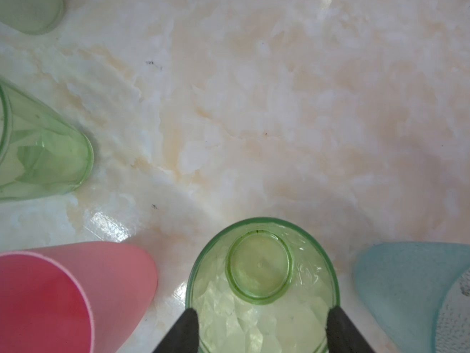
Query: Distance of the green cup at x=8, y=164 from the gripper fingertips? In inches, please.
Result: 6.4 in.
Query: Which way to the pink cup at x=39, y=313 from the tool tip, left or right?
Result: For the pink cup at x=39, y=313, it's left.
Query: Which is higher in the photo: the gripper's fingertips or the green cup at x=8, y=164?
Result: In the photo, the green cup at x=8, y=164 appears higher than the gripper's fingertips.
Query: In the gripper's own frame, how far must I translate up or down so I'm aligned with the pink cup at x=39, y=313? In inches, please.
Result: It's 2.2 in down.
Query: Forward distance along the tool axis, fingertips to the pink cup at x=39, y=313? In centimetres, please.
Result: Around 4.7 cm to go.
